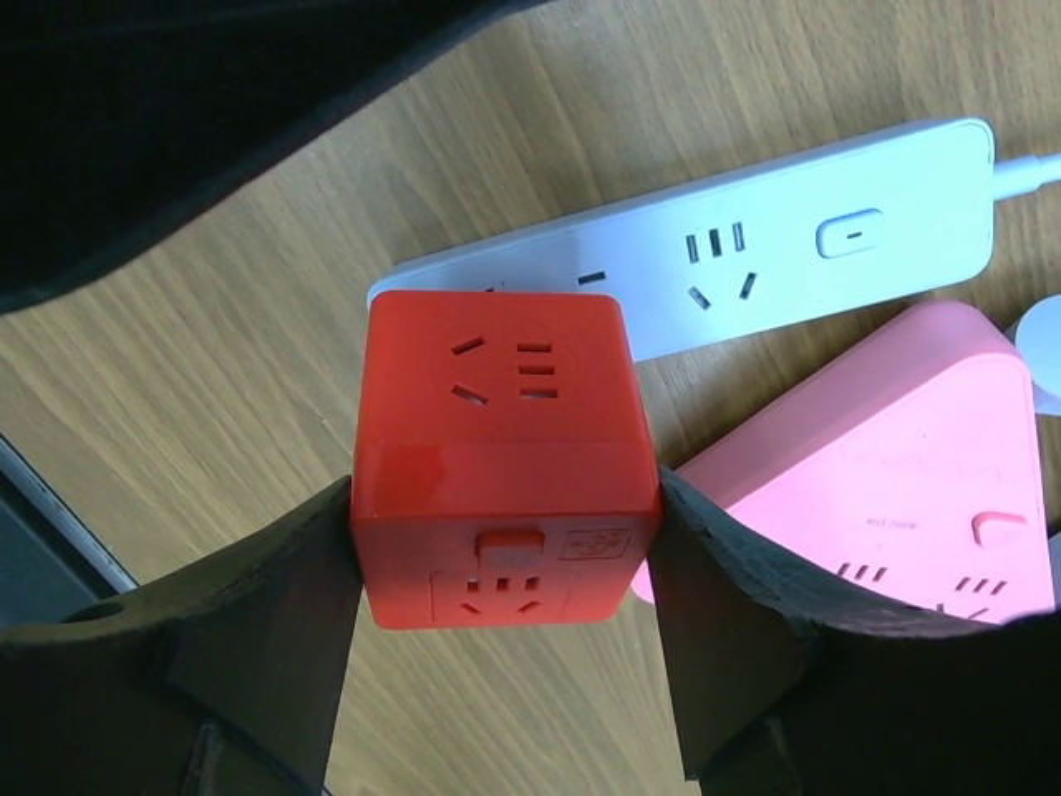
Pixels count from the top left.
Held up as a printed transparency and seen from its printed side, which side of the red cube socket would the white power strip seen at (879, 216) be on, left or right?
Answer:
right
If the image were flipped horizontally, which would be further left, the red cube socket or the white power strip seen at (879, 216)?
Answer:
the white power strip
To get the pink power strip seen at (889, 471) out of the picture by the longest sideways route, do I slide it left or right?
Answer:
left
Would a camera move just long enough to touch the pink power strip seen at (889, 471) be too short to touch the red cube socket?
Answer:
no
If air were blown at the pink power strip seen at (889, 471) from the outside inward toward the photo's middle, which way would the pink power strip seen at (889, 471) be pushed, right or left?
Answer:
left
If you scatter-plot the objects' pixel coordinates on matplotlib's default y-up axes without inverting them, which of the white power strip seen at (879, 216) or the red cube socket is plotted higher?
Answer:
the red cube socket
